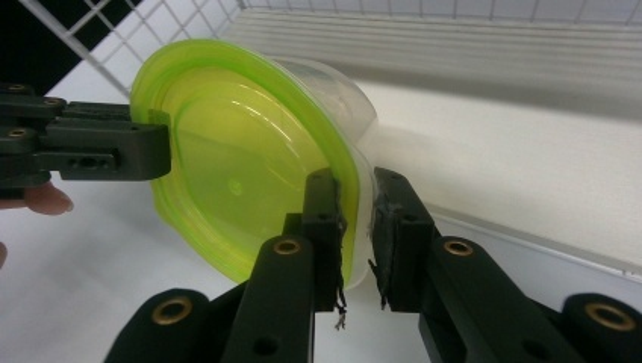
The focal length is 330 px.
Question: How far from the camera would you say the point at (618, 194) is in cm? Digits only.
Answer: 15.5

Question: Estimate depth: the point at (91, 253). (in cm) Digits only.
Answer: 24.6

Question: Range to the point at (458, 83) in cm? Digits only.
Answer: 21.4

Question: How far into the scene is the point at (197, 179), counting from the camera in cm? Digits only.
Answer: 14.6

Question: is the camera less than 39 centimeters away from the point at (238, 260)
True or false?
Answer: True.

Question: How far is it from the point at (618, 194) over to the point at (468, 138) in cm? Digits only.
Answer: 7.3

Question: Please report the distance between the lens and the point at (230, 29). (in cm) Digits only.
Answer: 32.7

